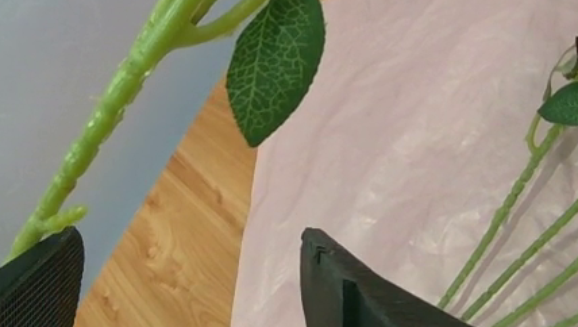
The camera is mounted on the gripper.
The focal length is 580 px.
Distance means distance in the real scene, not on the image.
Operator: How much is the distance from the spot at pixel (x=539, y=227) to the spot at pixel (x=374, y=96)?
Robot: 17.4cm
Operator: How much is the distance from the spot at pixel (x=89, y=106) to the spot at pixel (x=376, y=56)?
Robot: 31.4cm
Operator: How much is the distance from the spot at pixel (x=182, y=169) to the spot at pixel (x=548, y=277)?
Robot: 38.4cm
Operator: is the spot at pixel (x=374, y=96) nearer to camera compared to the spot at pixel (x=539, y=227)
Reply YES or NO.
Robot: NO.
